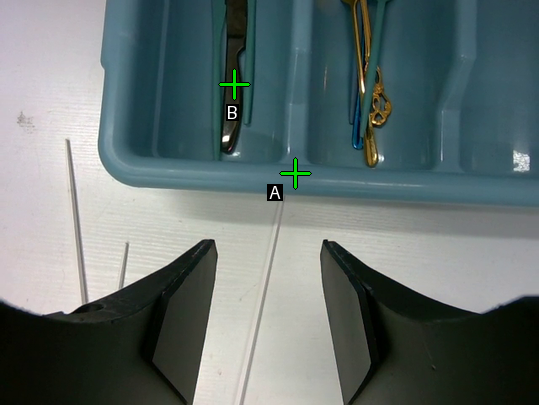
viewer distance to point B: 31cm
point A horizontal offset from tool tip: right 2cm
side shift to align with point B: left 3cm
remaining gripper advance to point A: 7cm
